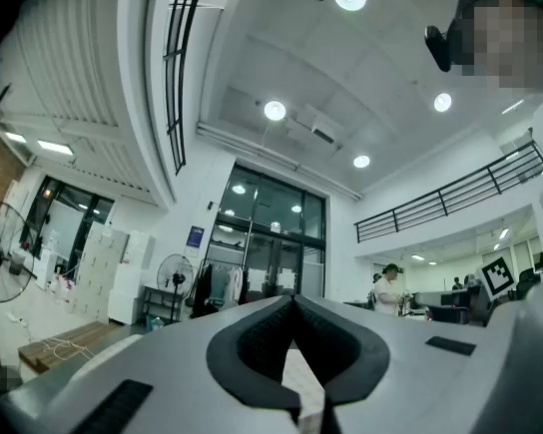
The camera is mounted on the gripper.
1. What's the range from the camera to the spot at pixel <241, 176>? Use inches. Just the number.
190.9
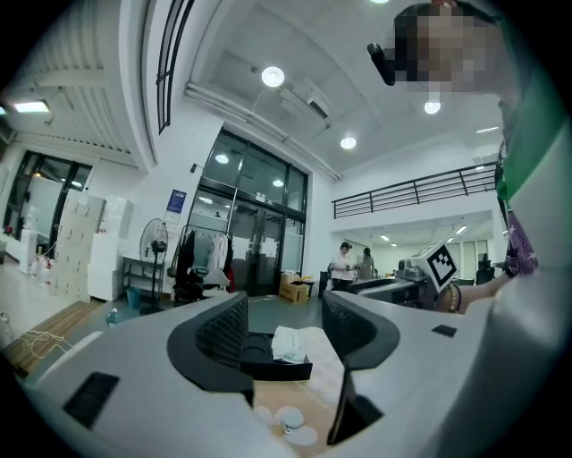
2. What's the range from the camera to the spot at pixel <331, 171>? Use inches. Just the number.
216.3
